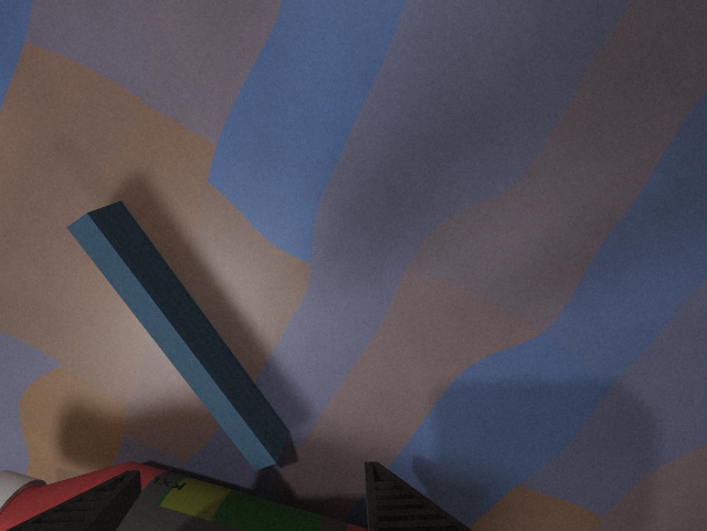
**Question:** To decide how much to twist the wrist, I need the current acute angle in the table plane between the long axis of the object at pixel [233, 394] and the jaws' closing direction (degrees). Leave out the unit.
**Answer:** 60

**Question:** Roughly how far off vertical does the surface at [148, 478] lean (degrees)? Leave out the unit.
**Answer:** 23

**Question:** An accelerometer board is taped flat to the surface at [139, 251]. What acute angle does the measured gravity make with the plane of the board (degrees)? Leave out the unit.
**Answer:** 0

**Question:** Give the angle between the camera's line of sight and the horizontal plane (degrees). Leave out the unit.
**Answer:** 67

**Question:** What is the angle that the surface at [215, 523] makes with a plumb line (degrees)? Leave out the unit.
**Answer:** 2

